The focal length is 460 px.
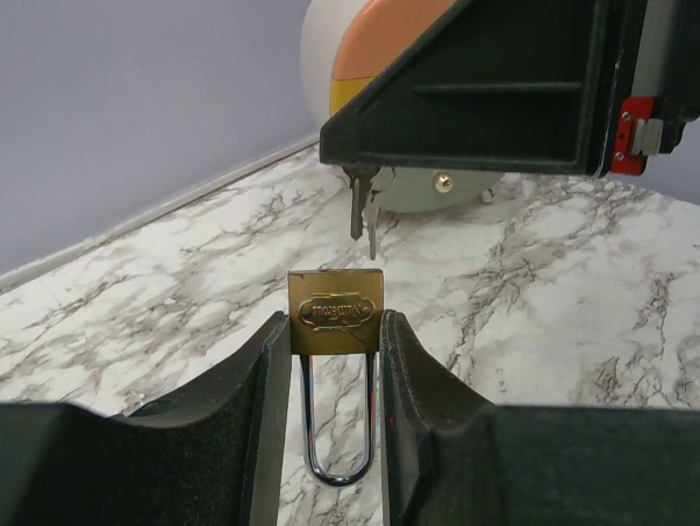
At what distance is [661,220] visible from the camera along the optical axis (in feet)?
1.698

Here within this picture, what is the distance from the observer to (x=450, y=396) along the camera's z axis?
8.0 centimetres

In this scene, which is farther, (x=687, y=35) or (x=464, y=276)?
(x=464, y=276)

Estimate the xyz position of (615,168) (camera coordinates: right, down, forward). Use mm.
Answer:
(72, -26, 121)

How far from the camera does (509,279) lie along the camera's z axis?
1.484 ft

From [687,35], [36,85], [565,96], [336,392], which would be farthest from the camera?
[36,85]

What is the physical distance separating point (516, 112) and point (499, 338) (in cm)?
29.3

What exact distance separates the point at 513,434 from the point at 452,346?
370 mm

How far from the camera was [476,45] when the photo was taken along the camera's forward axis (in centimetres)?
13.5

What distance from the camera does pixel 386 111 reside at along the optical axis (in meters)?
0.145

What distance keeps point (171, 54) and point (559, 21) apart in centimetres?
52.2

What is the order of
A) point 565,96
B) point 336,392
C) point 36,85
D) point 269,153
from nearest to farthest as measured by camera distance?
point 565,96
point 336,392
point 36,85
point 269,153

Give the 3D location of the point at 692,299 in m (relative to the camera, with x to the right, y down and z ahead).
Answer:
(0.323, 0.035, 0.419)

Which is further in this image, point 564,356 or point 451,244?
point 451,244

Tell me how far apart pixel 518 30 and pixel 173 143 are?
1.778 feet

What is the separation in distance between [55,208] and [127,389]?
0.268 meters

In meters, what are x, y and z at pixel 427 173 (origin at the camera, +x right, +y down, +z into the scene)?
(0.083, -0.095, 0.485)

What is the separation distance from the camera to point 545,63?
0.132 m

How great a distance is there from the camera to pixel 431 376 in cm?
9.2

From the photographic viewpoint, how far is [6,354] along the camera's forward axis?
16.13 inches

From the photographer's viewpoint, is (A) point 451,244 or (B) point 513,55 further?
(A) point 451,244

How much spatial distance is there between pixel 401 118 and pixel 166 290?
38.6 centimetres

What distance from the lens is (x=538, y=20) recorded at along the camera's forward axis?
130 mm
